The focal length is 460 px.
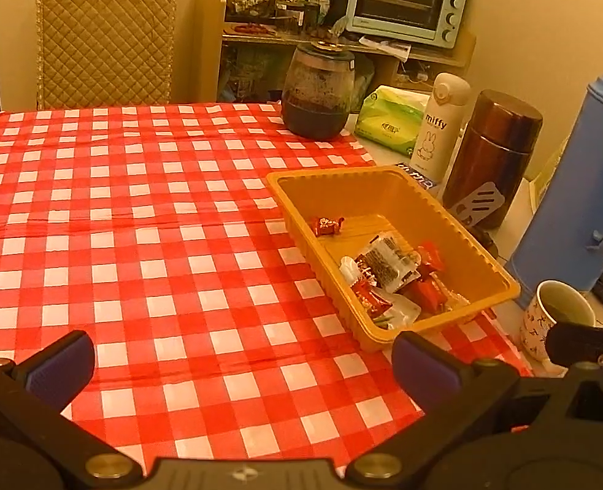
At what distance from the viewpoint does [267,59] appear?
1.569 metres

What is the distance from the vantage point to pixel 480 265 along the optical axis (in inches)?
20.04

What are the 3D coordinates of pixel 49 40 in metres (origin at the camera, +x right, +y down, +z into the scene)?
(-0.710, -0.589, 1.071)

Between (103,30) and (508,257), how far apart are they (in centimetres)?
119.4

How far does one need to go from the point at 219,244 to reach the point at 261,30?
2.919 ft

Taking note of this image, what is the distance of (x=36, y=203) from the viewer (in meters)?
0.517

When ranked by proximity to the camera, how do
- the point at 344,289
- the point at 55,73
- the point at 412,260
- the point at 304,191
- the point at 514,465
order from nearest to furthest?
1. the point at 514,465
2. the point at 344,289
3. the point at 412,260
4. the point at 304,191
5. the point at 55,73

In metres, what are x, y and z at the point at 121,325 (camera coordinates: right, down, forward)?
(-0.170, 0.079, 0.409)

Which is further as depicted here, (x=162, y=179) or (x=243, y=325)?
(x=162, y=179)

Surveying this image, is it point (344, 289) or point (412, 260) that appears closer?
point (344, 289)

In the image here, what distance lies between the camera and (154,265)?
1.580 feet

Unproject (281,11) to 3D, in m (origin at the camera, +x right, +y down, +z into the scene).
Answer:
(-0.045, -0.683, 1.223)

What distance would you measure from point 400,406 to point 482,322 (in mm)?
169

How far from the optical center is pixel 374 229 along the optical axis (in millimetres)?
617

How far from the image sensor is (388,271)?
19.71 inches

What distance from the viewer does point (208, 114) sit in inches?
31.69

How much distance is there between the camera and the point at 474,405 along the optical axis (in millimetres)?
80

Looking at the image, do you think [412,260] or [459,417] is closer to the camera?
[459,417]

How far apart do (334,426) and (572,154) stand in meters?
0.398

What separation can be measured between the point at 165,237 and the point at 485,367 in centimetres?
47.0

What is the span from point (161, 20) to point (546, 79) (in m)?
1.155

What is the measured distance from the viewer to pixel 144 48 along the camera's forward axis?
3.983 ft

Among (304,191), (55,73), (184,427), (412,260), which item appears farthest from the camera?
(55,73)
